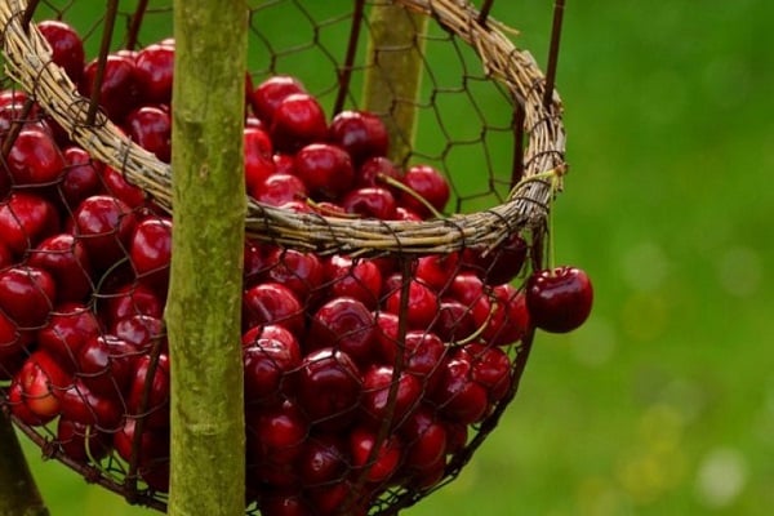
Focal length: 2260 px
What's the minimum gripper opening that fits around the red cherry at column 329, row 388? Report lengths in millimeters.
Roughly 25 mm.
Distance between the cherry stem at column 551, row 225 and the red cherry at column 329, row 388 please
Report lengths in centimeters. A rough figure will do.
Roughly 8 cm.
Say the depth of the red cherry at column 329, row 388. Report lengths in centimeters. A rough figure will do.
Roughly 67 cm.
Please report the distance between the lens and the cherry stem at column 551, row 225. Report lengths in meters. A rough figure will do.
Roughly 0.68 m.
